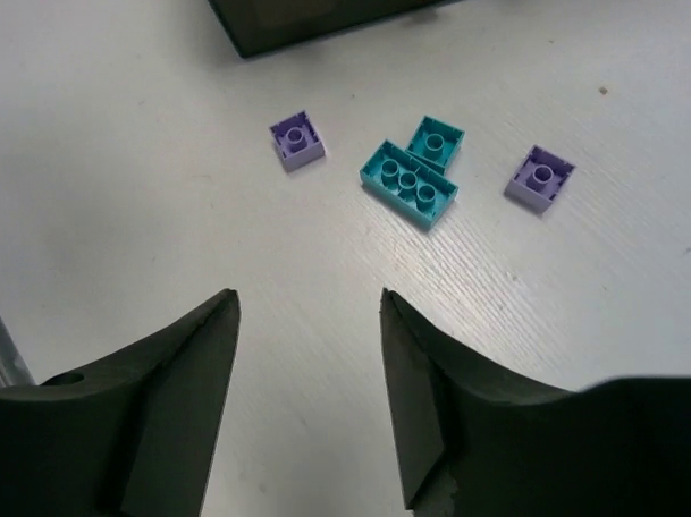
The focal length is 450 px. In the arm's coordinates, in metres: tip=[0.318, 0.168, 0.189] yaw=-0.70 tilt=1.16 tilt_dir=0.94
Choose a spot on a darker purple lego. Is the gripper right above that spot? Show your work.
Darker purple lego: pixel (544, 174)
Where the gripper would land: (357, 339)
Offset right in the image ≈ 0.132 m
Offset up in the image ≈ 0.110 m
Image right, in the arm's axes = (cos(yaw), sin(yaw)) = (cos(-0.70), sin(-0.70)) = (0.765, -0.644)
Image up, in the arm's axes = (-sin(yaw), cos(yaw)) = (0.644, 0.765)
Move = offset right × image right + offset up × image up = 0.132 × (0.765, -0.644) + 0.110 × (0.644, 0.765) = (0.172, -0.001) m
New position = tip + move = (0.318, 0.168) + (0.172, -0.001) = (0.490, 0.167) m
Distance to move = √(0.172² + (-0.001)²) = 0.172 m
Lined up (within 0.02 m)? 0.172 ≥ 0.02, so no
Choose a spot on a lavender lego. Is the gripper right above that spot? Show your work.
Lavender lego: pixel (298, 143)
Where the gripper would land: (357, 339)
Offset right in the image ≈ -0.040 m
Offset up in the image ≈ 0.143 m
Image right, in the arm's axes = (cos(yaw), sin(yaw)) = (cos(-0.70), sin(-0.70)) = (0.765, -0.644)
Image up, in the arm's axes = (-sin(yaw), cos(yaw)) = (0.644, 0.765)
Move = offset right × image right + offset up × image up = -0.040 × (0.765, -0.644) + 0.143 × (0.644, 0.765) = (0.061, 0.135) m
New position = tip + move = (0.318, 0.168) + (0.061, 0.135) = (0.379, 0.303) m
Distance to move = √(0.061² + 0.135²) = 0.148 m
Lined up (within 0.02 m)? 0.148 ≥ 0.02, so no
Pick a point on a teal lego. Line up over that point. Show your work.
Teal lego: pixel (394, 176)
Where the gripper would land: (357, 339)
Offset right in the image ≈ 0.029 m
Offset up in the image ≈ 0.112 m
Image right, in the arm's axes = (cos(yaw), sin(yaw)) = (cos(-0.70), sin(-0.70)) = (0.765, -0.644)
Image up, in the arm's axes = (-sin(yaw), cos(yaw)) = (0.644, 0.765)
Move = offset right × image right + offset up × image up = 0.029 × (0.765, -0.644) + 0.112 × (0.644, 0.765) = (0.094, 0.067) m
New position = tip + move = (0.318, 0.168) + (0.094, 0.067) = (0.412, 0.235) m
Distance to move = √(0.094² + 0.067²) = 0.115 m
Lined up before moving (within 0.02 m)? 0.115 ≥ 0.02, so no
